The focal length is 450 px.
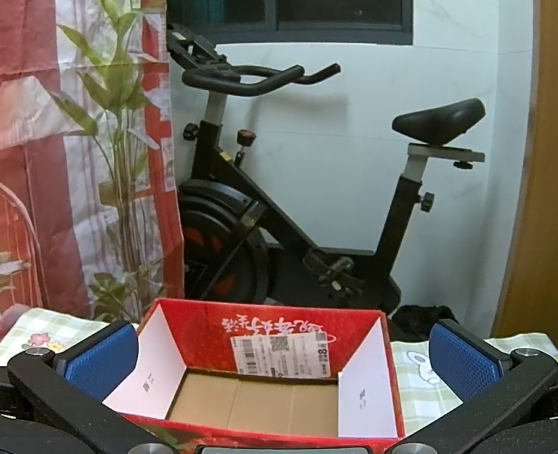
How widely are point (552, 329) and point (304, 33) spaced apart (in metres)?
1.200

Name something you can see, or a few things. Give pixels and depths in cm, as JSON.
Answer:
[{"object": "box", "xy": [281, 326], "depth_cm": 58.9}]

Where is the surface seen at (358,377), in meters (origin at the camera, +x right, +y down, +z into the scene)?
(0.100, 0.190, 0.540)

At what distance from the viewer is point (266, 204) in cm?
129.8

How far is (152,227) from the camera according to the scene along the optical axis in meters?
1.159

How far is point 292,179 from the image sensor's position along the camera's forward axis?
5.043ft

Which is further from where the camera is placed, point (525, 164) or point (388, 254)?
point (388, 254)

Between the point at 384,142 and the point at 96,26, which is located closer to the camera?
the point at 96,26

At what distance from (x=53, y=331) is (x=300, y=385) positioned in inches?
17.71

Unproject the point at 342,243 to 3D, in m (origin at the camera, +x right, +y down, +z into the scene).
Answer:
(0.218, 0.059, 1.549)

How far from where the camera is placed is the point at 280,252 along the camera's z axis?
1366 mm

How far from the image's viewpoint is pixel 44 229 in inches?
31.82

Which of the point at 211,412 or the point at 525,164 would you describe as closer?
the point at 211,412

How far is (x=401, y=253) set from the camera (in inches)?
59.54

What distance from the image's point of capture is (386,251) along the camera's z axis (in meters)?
1.214

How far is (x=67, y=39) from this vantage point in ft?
2.549

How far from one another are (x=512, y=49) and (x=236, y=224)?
3.020 feet

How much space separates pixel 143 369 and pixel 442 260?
1202mm
